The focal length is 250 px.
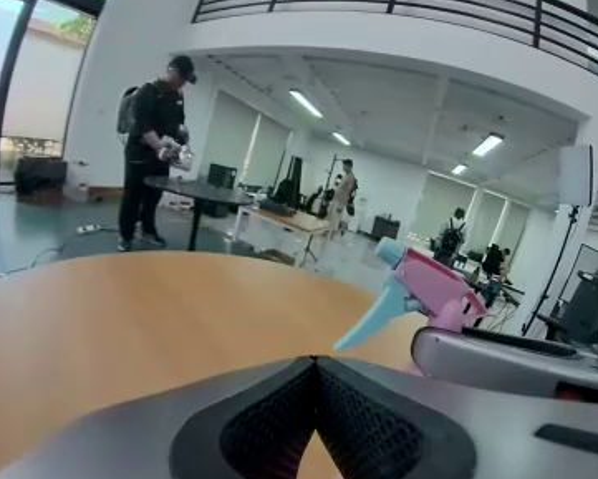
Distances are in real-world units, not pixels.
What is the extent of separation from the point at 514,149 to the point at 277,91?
4.087m

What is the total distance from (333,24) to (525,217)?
5.103 meters

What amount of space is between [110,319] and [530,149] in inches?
168.97

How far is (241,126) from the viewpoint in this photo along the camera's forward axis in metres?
4.637

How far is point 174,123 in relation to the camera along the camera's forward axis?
1699 mm

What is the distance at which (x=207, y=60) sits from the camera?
132.71 inches

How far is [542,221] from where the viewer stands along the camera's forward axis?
3841mm

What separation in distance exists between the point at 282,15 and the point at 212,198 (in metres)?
2.205

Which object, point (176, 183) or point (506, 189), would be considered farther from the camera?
point (506, 189)

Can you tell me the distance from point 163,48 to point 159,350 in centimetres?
406.2

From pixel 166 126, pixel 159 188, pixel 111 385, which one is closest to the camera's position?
pixel 111 385

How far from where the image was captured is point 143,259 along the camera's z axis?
43.6 cm

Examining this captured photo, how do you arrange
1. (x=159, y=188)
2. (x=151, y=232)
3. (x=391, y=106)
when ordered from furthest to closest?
1. (x=391, y=106)
2. (x=151, y=232)
3. (x=159, y=188)

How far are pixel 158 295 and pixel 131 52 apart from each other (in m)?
3.756

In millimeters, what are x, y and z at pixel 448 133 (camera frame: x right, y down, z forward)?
(2332, -1678, 3394)

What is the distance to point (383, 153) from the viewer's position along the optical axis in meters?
4.840

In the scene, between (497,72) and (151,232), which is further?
(151,232)

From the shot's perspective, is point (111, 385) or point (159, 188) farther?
point (159, 188)

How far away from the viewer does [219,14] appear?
2.613 meters

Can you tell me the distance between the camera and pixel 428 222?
4669 millimetres

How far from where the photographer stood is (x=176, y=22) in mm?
2661

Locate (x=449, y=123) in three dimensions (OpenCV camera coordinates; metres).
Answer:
(2.130, -1.659, 3.030)

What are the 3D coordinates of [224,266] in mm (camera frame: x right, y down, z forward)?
(-160, 57, 528)
